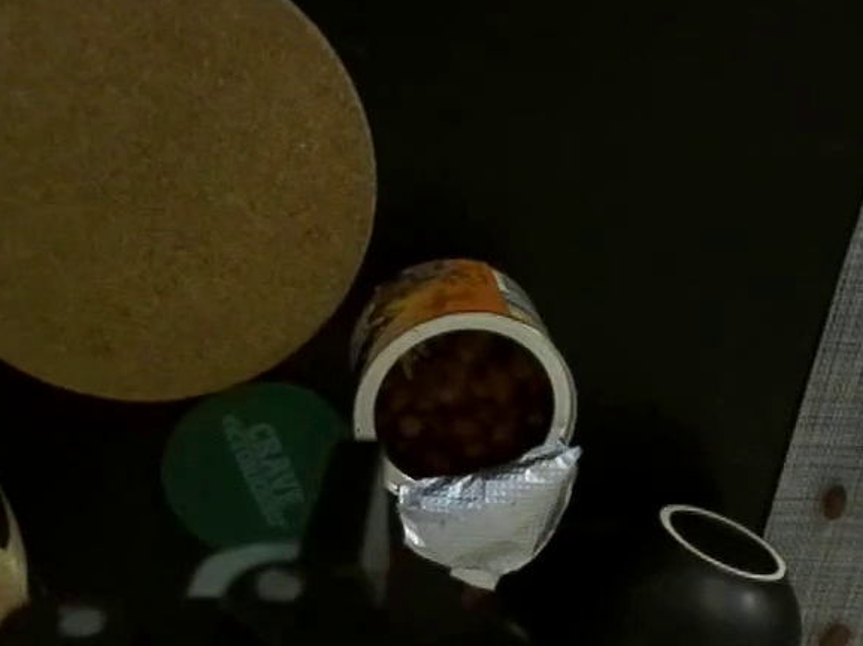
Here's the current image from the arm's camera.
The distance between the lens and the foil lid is 41.8 cm.
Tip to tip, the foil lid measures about 6.3 cm.
